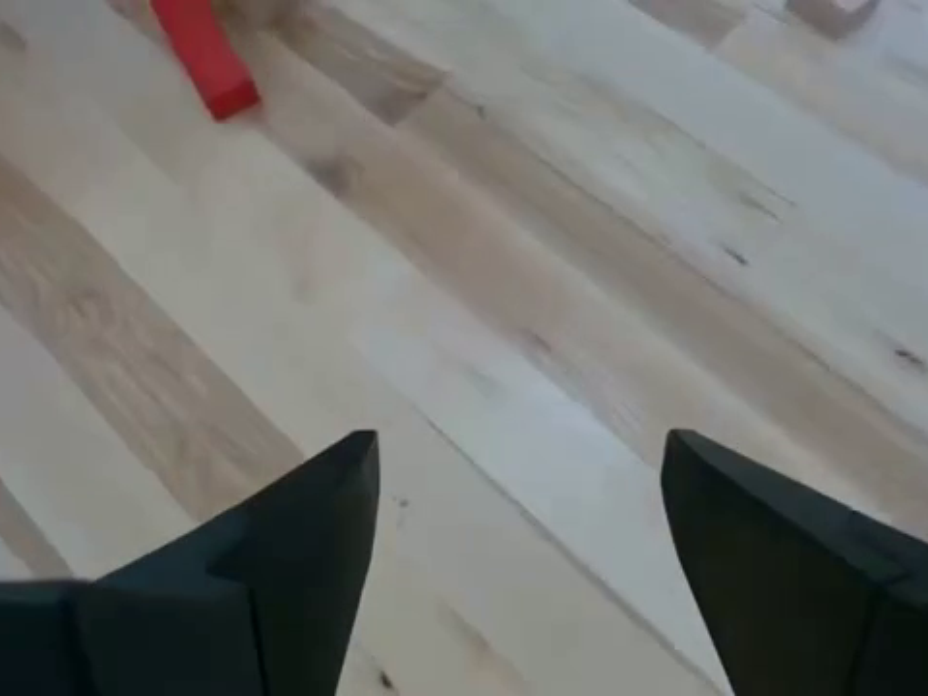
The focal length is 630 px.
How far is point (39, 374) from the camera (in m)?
0.263
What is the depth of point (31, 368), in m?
0.264
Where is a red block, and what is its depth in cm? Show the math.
Position in the image: (211, 60)
Edge pixels: (183, 64), (227, 39)
Span in the image = √((227 − 183)² + (64 − 39)²) = 51 px
True span ≈ 2.4 cm
Depth = focal length × true span / span in the image = 630 × 2.4 / 51 = 29.6 cm
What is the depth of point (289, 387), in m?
0.258
